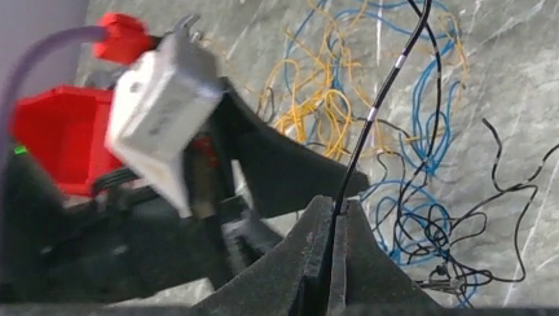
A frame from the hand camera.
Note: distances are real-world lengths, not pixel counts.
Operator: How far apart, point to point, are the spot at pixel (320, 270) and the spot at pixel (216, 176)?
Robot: The spot at pixel (216, 176) lies at a distance from the spot at pixel (320, 270) of about 20.8 cm.
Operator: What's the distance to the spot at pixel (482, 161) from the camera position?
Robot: The z-distance from the camera to the spot at pixel (482, 161) is 39.6 cm.
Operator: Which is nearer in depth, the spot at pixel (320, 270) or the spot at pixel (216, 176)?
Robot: In the depth comparison of the spot at pixel (320, 270) and the spot at pixel (216, 176), the closer one is the spot at pixel (320, 270).
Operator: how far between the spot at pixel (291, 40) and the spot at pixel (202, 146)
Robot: The spot at pixel (202, 146) lies at a distance from the spot at pixel (291, 40) of about 28.7 cm.
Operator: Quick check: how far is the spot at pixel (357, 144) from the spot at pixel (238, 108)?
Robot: The distance of the spot at pixel (357, 144) from the spot at pixel (238, 108) is about 15.7 cm.
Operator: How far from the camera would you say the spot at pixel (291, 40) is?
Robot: The spot at pixel (291, 40) appears at a camera distance of 55.2 cm.
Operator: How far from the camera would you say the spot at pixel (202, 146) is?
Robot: Looking through the camera, the spot at pixel (202, 146) is about 29.2 cm away.
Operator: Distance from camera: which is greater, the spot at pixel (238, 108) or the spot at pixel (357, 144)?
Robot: Comparing how far the spot at pixel (238, 108) and the spot at pixel (357, 144) are from the camera, the farther is the spot at pixel (357, 144).
